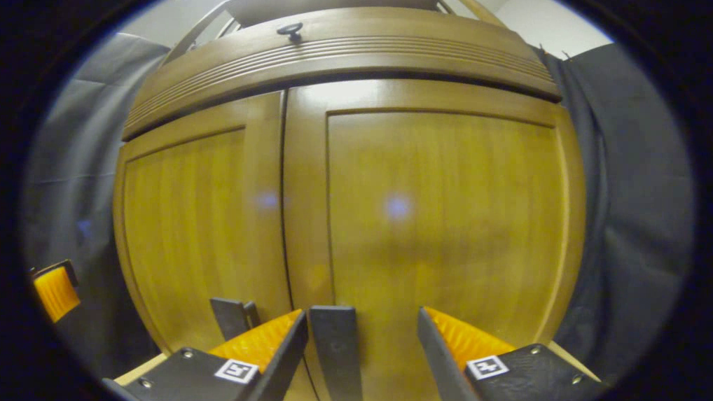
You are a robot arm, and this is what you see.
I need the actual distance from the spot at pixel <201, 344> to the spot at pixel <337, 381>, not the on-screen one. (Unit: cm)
18.0 cm

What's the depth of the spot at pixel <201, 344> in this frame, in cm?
17.0 cm

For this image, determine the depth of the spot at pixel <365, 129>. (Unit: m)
0.158 m

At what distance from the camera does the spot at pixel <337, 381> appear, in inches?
5.6 in

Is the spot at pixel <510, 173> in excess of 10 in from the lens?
No

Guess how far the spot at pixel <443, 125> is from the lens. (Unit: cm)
15.4 cm

